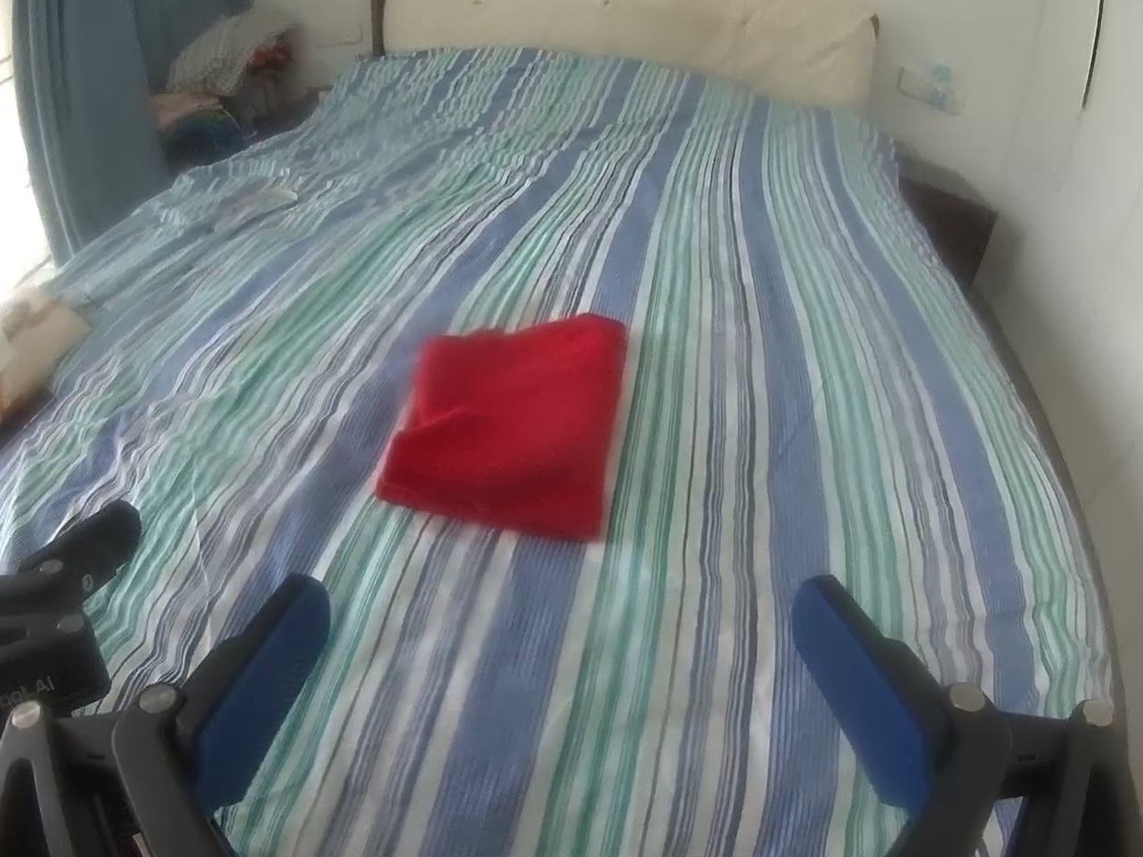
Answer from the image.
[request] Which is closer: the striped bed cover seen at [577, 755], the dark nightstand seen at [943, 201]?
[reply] striped bed cover
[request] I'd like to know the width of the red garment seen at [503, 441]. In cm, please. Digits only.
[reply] 18.5
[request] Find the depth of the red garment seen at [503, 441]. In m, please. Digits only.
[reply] 0.450
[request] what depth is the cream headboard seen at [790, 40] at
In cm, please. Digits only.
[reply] 119.1
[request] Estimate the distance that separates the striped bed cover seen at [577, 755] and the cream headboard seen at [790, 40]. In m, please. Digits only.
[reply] 1.711
